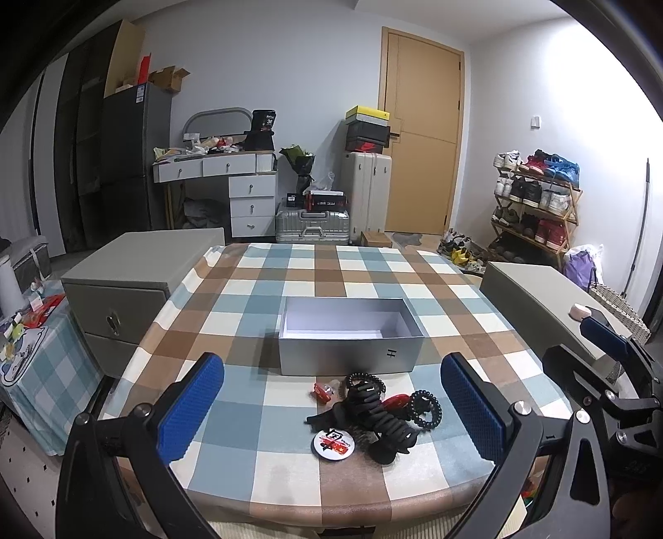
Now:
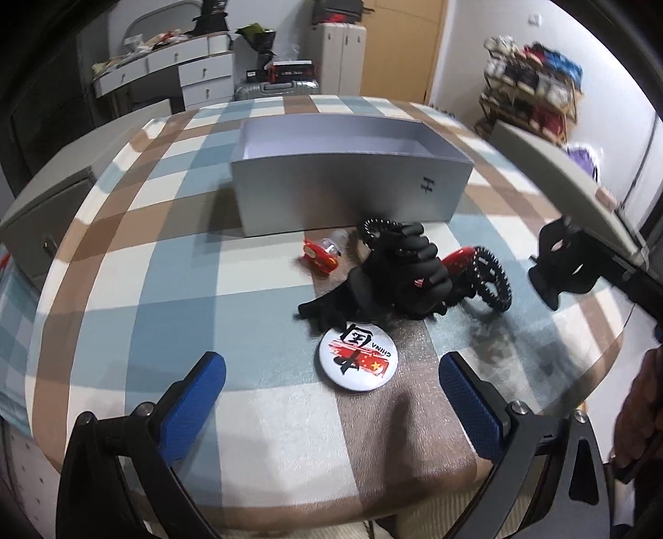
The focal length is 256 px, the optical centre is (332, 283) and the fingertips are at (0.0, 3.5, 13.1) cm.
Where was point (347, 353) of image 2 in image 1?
[327, 442]
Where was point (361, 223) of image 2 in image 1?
[349, 375]
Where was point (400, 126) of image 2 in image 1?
[389, 303]
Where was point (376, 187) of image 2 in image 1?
[360, 355]
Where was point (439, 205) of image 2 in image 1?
[401, 363]
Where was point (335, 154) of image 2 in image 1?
[336, 340]
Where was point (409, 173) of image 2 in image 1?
[380, 347]
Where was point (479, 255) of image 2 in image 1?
[421, 395]
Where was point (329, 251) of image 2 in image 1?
[327, 392]
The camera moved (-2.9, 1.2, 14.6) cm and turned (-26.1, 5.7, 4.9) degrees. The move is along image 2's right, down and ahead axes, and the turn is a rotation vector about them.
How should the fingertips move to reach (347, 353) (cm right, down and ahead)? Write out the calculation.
Same point in image 1: (327, 442)
Lens distortion: too large to triangulate
Depth ≈ 12.8 cm
Right of the camera = (x - centre x) × depth / focal length = (347 - 332) × 12.8 / 256 = 0.8 cm
Down from the camera = (y - centre y) × depth / focal length = (353 - 283) × 12.8 / 256 = 3.5 cm
Offset = (right, down, depth) - fingertips = (0.8, 3.5, 12.8) - (0.0, 3.5, 13.1) = (0.8, 0.0, -0.3) cm
Between the fingers? yes
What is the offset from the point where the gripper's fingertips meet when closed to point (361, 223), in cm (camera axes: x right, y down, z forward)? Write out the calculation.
Same point in image 1: (349, 375)
Lens distortion: small
With the camera's turn undone = (349, 375) rotated by (26.1, -5.7, -4.9) degrees = (325, 254)
Shift in x = 325 - 361 = -36 px
Pixels from centre = 325 - 332 = -7 px
Depth = (focal length × move right - pixels from centre × move ahead) / shift = (256 × (-2.9) - (-7) × 14.6) / (-36) = (-742.4 - (-102.2)) / (-36) = -640.2 / (-36) = 17.8 cm
Right of the camera ≈ 2.1 cm
Down from the camera ≈ -4.3 cm
Offset = (right, down, depth) - fingertips = (2.1, -4.3, 17.8) - (0.0, 3.5, 13.1) = (2.1, -7.8, 4.7) cm
Between the fingers? no
